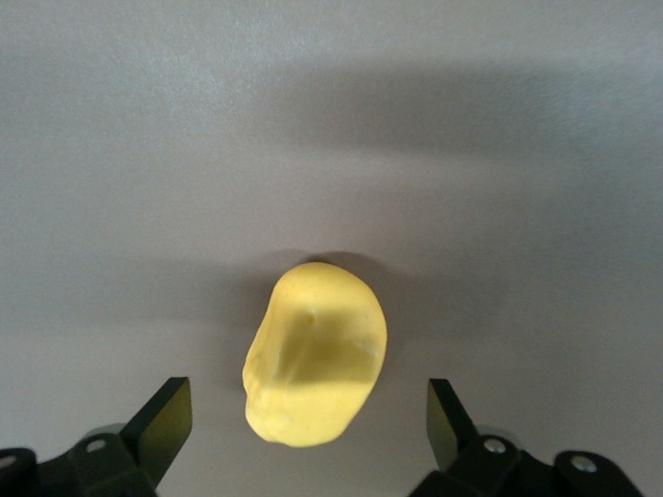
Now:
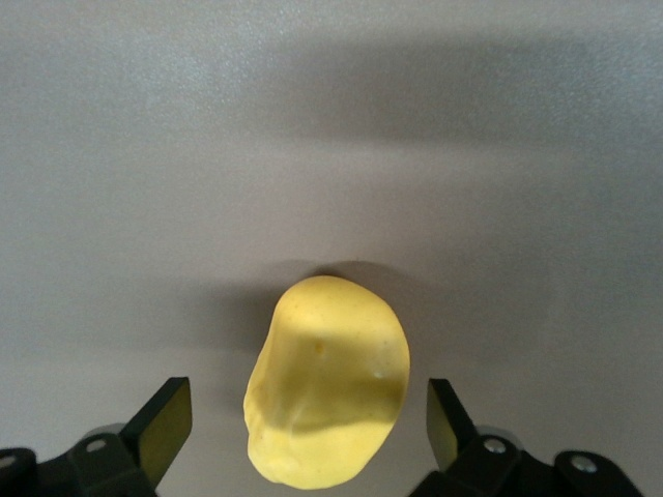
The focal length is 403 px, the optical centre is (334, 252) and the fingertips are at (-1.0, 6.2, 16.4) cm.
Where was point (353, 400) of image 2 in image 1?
[338, 364]
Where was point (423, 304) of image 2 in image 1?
[400, 289]
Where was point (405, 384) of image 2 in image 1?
[382, 353]
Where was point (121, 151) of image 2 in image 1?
[145, 151]
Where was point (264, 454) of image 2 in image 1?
[261, 412]
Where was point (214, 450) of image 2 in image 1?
[214, 425]
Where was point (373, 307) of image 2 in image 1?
[357, 287]
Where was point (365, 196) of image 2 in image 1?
[352, 196]
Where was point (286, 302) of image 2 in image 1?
[284, 283]
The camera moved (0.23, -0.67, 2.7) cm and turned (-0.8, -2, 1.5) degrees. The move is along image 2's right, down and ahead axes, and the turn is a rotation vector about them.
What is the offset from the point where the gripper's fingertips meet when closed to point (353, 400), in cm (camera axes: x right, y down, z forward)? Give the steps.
Match in image 1: (338, 364)
Lens distortion: small
With the camera's turn undone = (338, 364) rotated by (0.8, 2, -1.5) degrees = (355, 358)
Shift in y = 358 − 400 = -42 px
Pixels from centre = 358 − 252 = 106 px
Depth = (focal length × move down − pixels from centre × move ahead) / shift = (403 × (-0.67) − 106 × 2.7) / (-42) = (-270.01 − 286.2) / (-42) = -556.21 / (-42) = 13.2 cm
Right of the camera = (x − centre x) × depth / focal length = (353 − 334) × 13.2 / 403 = 0.6 cm
Down from the camera = (y − centre y) × depth / focal length = (400 − 252) × 13.2 / 403 = 4.8 cm
From the fingertips = (right, down, depth) − fingertips = (0.6, 4.8, 13.2) − (-1.0, 6.2, 16.4) = (1.6, -1.4, -3.2) cm
Between the fingers? maybe
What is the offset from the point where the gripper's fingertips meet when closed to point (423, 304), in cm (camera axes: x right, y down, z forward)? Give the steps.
Match in image 1: (400, 289)
Lens distortion: small
With the camera's turn undone = (400, 289) rotated by (0.8, 2, -1.5) degrees = (415, 282)
Shift in y = 282 − 304 = -22 px
Pixels from centre = 282 − 252 = 30 px
Depth = (focal length × move down − pixels from centre × move ahead) / shift = (403 × (-0.67) − 30 × 2.7) / (-22) = (-270.01 − 81) / (-22) = -351.01 / (-22) = 16.0 cm
Right of the camera = (x − centre x) × depth / focal length = (423 − 334) × 16.0 / 403 = 3.5 cm
Down from the camera = (y − centre y) × depth / focal length = (304 − 252) × 16.0 / 403 = 2.1 cm
From the fingertips = (right, down, depth) − fingertips = (3.5, 2.1, 16.0) − (-1.0, 6.2, 16.4) = (4.5, -4.1, -0.4) cm
Between the fingers? no
